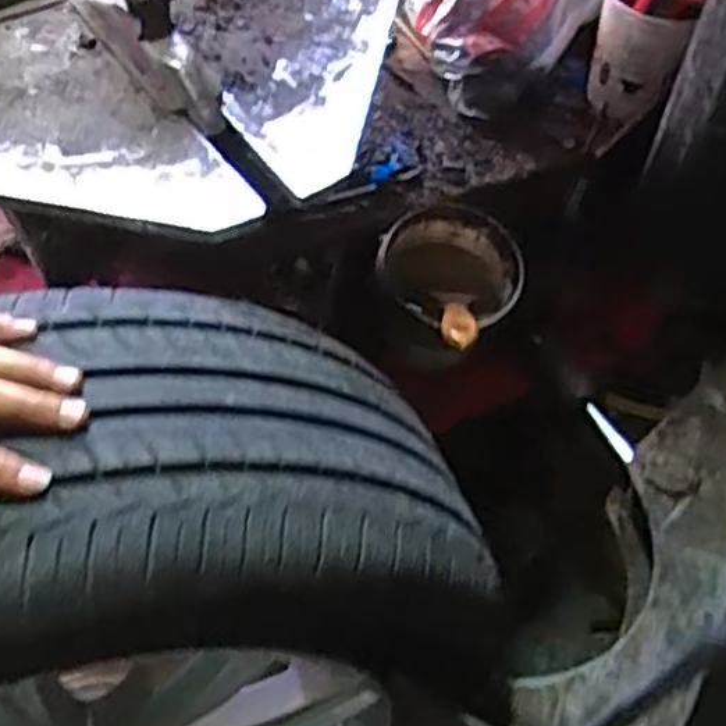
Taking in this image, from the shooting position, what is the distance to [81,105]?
0.640 meters

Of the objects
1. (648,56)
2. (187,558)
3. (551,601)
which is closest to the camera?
(187,558)

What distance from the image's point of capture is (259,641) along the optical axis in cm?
52.4

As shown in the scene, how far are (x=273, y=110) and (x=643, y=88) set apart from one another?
41.4 cm

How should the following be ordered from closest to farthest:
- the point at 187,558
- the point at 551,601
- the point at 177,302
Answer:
the point at 187,558, the point at 177,302, the point at 551,601

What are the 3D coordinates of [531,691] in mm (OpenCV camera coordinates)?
(121, 240, 724)

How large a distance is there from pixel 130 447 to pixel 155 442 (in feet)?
0.042

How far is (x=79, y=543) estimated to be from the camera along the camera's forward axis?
42.7 cm

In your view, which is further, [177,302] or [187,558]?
[177,302]

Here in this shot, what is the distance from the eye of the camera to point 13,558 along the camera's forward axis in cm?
41.5

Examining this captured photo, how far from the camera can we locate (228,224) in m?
0.584

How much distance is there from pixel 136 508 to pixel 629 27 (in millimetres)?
663

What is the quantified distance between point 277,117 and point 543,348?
38.9 cm

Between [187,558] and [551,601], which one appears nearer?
[187,558]

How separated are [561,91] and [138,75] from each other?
1.578 feet

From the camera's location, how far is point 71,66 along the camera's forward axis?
670 millimetres

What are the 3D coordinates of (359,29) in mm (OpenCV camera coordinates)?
(-4, -267, 719)

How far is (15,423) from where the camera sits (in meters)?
0.442

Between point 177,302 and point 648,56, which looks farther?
point 648,56

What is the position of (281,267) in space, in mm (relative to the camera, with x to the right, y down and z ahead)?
(-75, -87, 816)

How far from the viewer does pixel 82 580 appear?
1.388 feet

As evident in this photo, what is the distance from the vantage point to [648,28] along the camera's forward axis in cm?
84.1
